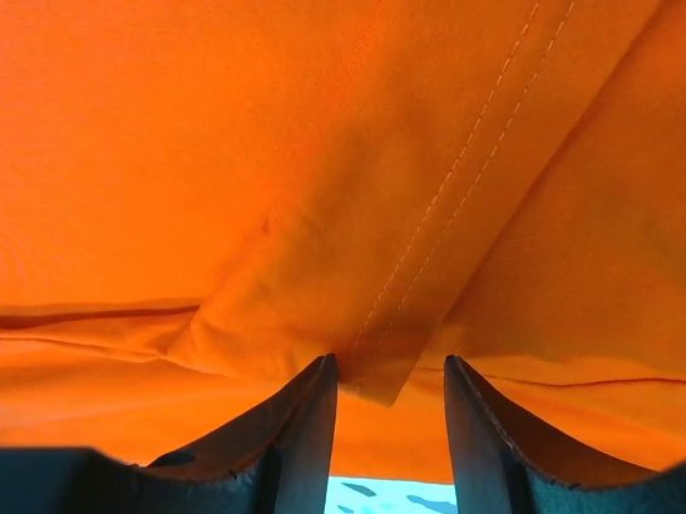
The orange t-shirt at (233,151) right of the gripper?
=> Nope.
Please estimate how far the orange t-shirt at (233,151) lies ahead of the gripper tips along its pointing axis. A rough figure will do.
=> 0.04 m.
